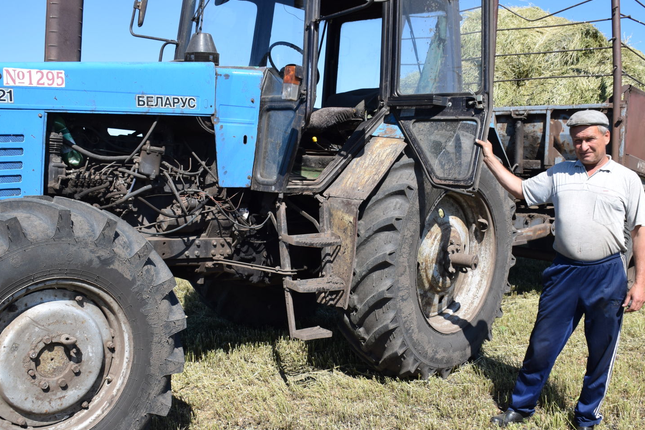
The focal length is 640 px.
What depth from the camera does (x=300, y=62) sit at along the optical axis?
391 cm

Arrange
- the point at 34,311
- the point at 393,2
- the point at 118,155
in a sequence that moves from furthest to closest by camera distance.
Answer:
the point at 393,2 > the point at 118,155 > the point at 34,311

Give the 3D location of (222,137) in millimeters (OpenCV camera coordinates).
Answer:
(-584, -453, 3764)

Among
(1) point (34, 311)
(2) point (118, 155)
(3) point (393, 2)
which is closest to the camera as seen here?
(1) point (34, 311)

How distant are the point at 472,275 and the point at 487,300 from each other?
22cm

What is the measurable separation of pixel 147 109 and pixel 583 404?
9.14ft

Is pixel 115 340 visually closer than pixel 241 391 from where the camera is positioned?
Yes

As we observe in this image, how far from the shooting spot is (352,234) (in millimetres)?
3777

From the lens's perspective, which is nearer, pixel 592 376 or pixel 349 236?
pixel 592 376

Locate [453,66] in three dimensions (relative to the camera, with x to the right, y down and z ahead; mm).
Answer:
(896, -1014, 4348)

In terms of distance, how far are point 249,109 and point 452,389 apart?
2.09 m

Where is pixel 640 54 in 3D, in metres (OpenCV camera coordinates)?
(3.91, -1.98, 7.74)

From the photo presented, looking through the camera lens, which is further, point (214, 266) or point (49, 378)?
point (214, 266)

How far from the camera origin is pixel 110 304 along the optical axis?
289 centimetres

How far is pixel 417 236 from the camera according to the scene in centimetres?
397

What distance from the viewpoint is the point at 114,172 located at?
3.56 meters

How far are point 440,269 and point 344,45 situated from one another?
1915 millimetres

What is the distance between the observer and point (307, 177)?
4.16 meters

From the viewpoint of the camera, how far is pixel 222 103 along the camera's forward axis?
375 centimetres

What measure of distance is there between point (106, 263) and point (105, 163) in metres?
0.89

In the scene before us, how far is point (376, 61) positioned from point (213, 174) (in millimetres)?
1601

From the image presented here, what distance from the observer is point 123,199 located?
3.53 meters

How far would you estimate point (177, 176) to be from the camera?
147 inches
